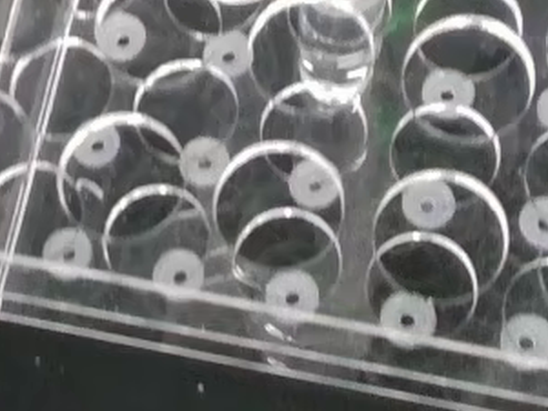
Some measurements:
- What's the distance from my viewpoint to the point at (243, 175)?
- 0.233 m
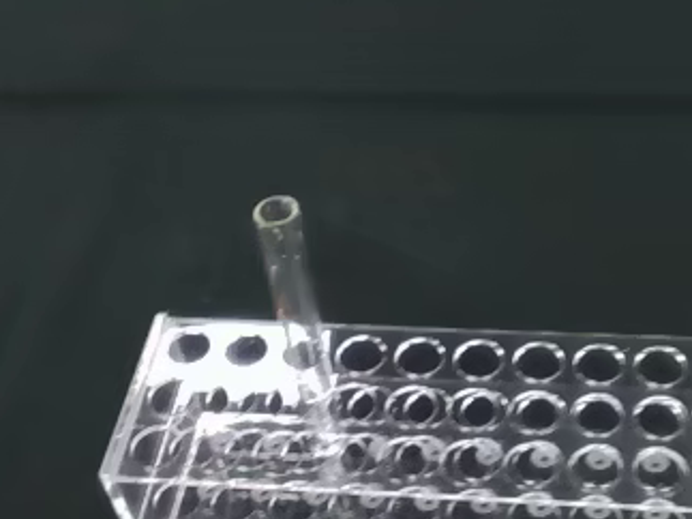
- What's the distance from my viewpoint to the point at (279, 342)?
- 0.540 m
